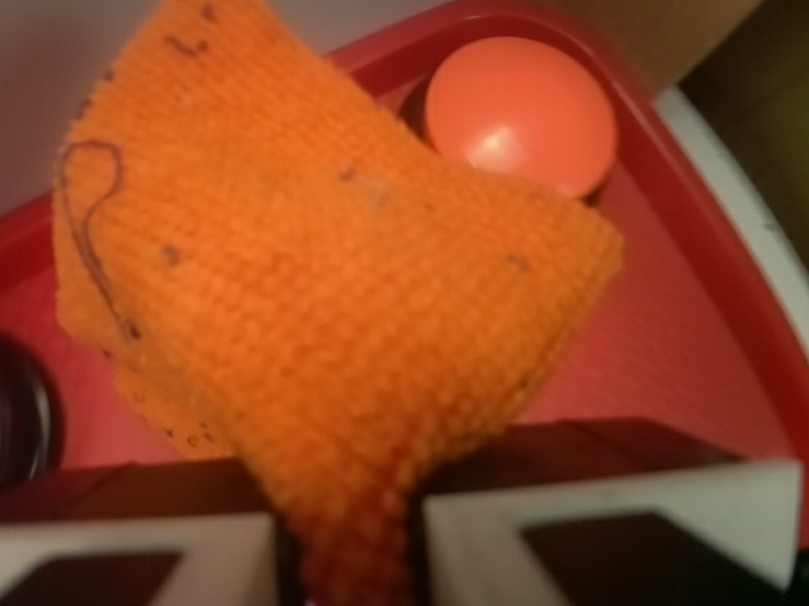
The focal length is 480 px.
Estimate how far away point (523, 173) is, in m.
0.165
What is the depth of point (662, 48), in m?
0.180
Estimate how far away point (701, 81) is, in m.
0.220
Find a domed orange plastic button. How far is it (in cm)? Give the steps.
Location: (520, 110)
Opposite edges: (431, 78), (618, 140)
Size in the image = √((618 - 431)² + (140 - 78)²) = 197 px
Real size ≈ 7.2 cm
Distance = focal length · real size / size in the image = 480 · 7.2 / 197 = 17.5 cm
